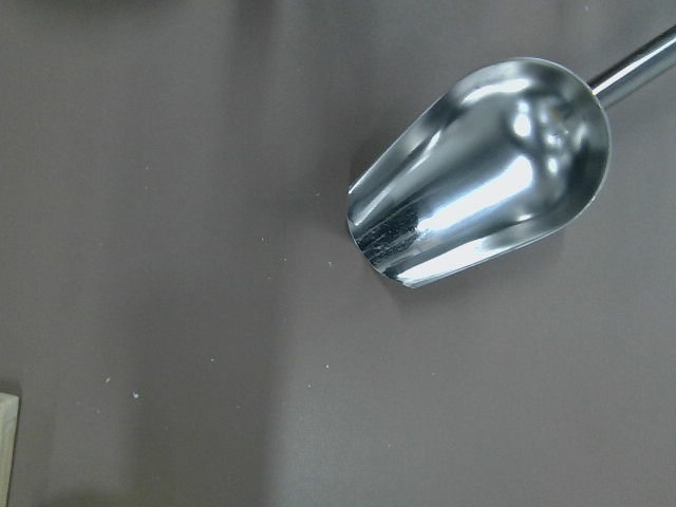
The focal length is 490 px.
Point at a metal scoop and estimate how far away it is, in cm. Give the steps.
Position in the image: (496, 168)
Edges: (487, 66), (553, 232)
Apparent size = √((553 - 487)² + (232 - 66)²) = 179 px
True size ≈ 9.6 cm
Distance = focal length × true size / apparent size = 490 × 9.6 / 179 = 26.3 cm
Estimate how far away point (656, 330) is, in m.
0.30
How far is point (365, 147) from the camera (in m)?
0.30
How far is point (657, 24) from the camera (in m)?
0.30
